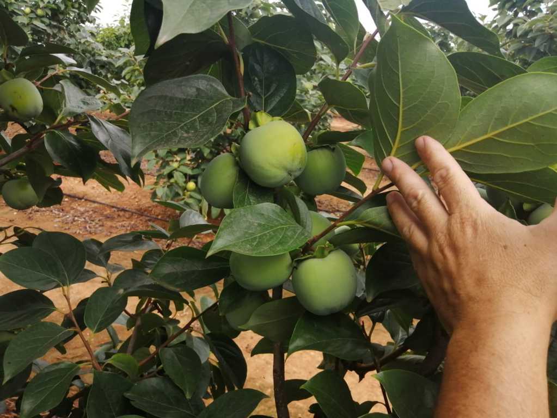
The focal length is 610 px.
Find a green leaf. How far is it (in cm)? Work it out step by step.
Pixel: (410, 93)
Edges: (408, 163), (412, 28)
Apparent span = √((412 − 408)² + (163 − 28)²) = 135 px
Actual span ≈ 11.7 cm
Distance from the camera = focal length × actual span ÷ apparent span = 610 × 11.7 ÷ 135 = 52.9 cm
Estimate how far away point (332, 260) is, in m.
0.615
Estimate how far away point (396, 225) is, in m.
0.596
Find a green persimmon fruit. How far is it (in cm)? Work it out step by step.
Pixel: (273, 154)
Edges: (244, 170), (301, 139)
Apparent span = √((301 − 244)² + (170 − 139)²) = 65 px
Actual span ≈ 6.4 cm
Distance from the camera = focal length × actual span ÷ apparent span = 610 × 6.4 ÷ 65 = 60.1 cm
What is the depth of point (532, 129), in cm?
52.9
